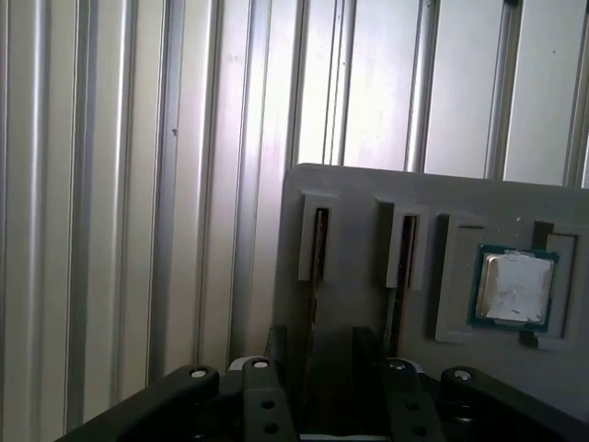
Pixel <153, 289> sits 177 millimetres from the camera.
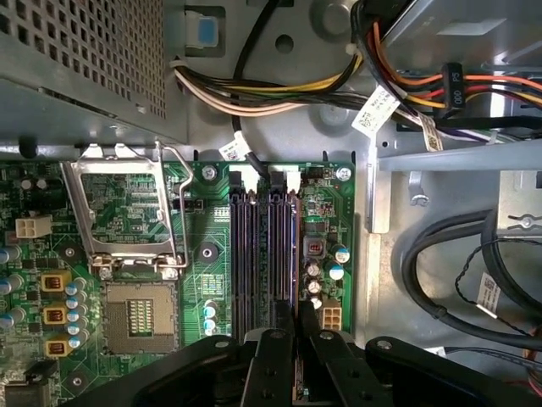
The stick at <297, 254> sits 167 millimetres from the camera.
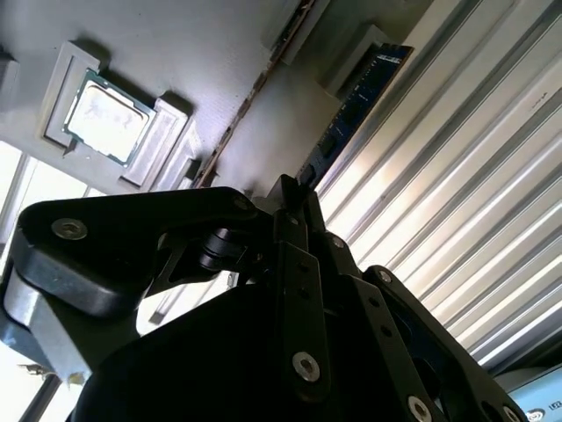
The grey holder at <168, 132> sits 183 millimetres from the camera.
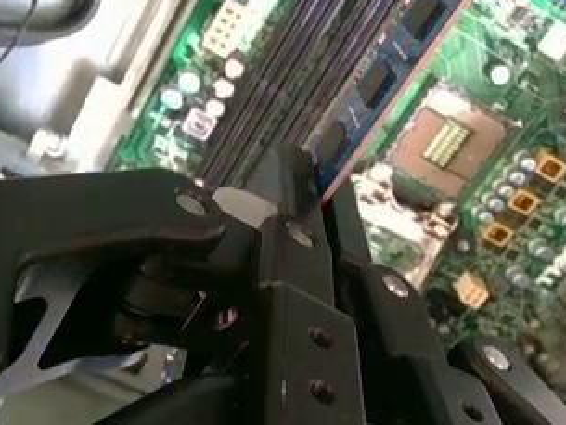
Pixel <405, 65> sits 141 millimetres from the camera.
